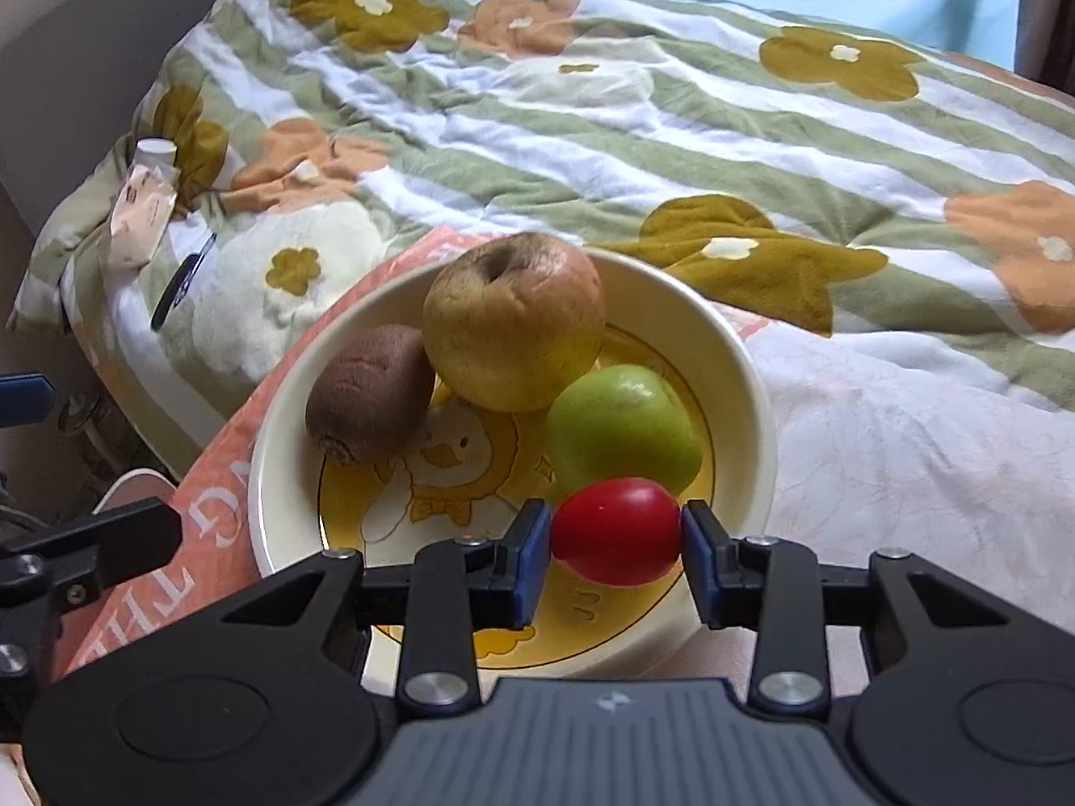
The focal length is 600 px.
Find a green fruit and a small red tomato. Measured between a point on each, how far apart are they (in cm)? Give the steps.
Green fruit: pixel (623, 425), depth ≈ 18.9 cm
Small red tomato: pixel (616, 530), depth ≈ 13.1 cm
Difference in the image plane ≈ 1.9 cm
Depth difference = 18.9 - 13.1 = 5.8 cm
Total distance = sqrt(difference in the image plane^2 + depth difference^2) = sqrt(1.9^2 + 5.8^2) = 6.1 cm
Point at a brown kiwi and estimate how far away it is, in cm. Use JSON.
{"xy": [371, 392], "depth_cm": 21.9}
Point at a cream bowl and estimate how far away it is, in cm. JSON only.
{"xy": [756, 392], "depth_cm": 21.2}
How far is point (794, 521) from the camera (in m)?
0.214
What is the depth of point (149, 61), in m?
0.772
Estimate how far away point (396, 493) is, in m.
0.228
